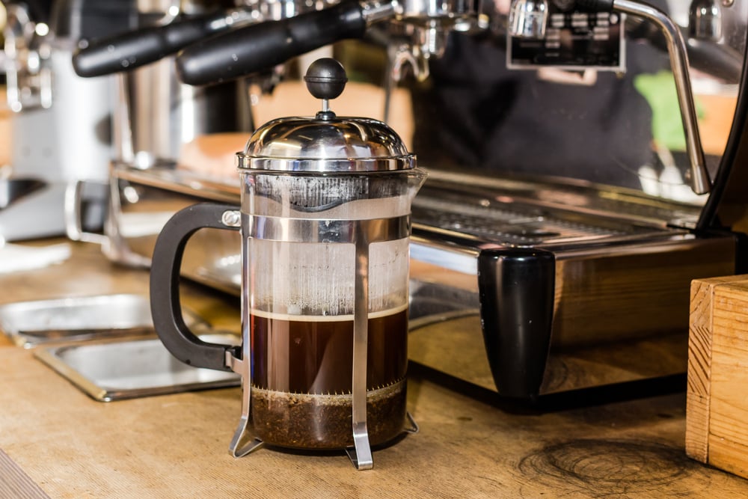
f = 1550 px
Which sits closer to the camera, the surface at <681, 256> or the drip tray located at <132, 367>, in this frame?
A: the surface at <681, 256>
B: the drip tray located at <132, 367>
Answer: A
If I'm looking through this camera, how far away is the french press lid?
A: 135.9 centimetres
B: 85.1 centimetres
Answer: B
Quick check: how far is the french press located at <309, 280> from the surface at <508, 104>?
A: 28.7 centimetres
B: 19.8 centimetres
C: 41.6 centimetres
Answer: C
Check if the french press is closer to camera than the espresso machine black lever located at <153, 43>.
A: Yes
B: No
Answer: A
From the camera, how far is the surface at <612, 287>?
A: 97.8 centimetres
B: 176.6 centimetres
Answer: A
